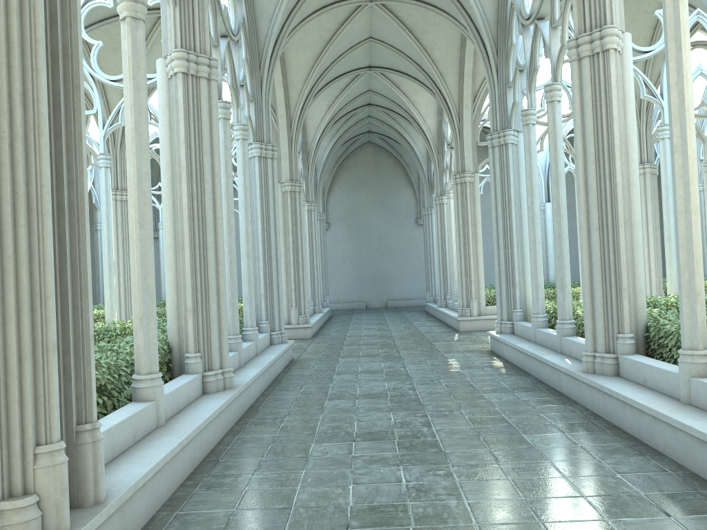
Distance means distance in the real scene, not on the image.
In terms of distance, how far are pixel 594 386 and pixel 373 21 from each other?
38.0 ft

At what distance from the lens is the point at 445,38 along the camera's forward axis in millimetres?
14847

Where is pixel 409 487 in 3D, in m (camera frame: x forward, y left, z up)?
(4.42, -0.41, -1.61)

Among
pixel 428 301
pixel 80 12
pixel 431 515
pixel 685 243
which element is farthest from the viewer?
pixel 428 301

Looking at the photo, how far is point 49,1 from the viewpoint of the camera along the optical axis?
3365mm

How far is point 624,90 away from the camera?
667 cm

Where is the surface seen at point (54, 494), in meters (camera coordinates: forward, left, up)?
(2.95, 1.44, -1.11)

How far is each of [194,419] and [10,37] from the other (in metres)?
3.45

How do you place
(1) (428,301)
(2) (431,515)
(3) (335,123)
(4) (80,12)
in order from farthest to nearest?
(1) (428,301)
(3) (335,123)
(2) (431,515)
(4) (80,12)

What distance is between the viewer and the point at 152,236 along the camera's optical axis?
17.1 ft

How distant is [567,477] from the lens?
4483mm

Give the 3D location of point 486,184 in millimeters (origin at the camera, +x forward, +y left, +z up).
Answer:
(28624, -6213, 3760)

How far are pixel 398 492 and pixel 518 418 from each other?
2404 mm

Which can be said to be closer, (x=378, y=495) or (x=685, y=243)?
(x=378, y=495)

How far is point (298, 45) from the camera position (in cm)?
1489

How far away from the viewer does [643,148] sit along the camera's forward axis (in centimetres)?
1576

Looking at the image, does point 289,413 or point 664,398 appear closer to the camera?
point 664,398

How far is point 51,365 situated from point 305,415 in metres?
4.22

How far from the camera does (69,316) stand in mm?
3334

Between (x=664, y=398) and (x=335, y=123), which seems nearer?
(x=664, y=398)

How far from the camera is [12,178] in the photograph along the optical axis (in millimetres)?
2929

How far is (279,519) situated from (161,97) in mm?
4809

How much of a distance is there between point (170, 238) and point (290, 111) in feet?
32.1
